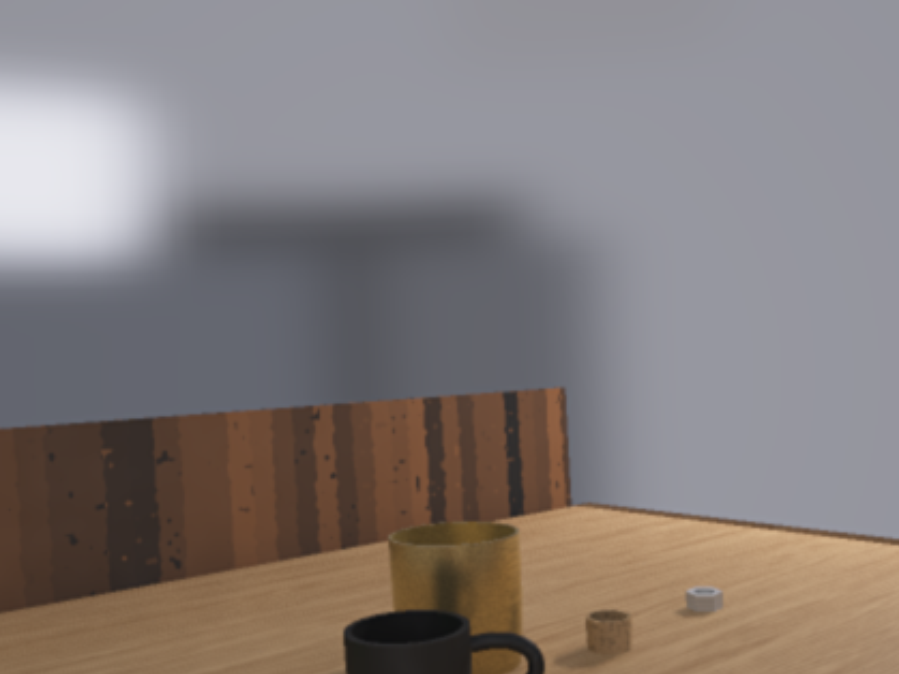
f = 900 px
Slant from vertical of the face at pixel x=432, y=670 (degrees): 2
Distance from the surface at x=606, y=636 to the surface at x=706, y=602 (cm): 13.5
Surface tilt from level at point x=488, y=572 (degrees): 89
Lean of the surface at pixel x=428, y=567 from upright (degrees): 0
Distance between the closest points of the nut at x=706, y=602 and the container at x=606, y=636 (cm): 9.9
